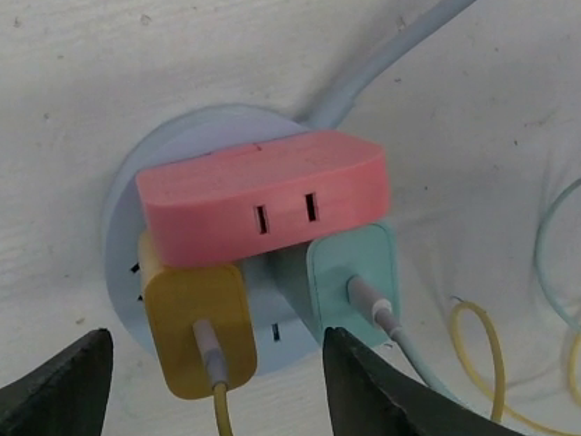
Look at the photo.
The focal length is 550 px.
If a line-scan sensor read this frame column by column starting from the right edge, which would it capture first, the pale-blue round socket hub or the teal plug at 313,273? the teal plug
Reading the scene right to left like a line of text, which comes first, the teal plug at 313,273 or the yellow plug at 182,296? the teal plug
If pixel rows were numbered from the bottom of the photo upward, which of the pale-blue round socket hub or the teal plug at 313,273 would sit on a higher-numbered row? the pale-blue round socket hub
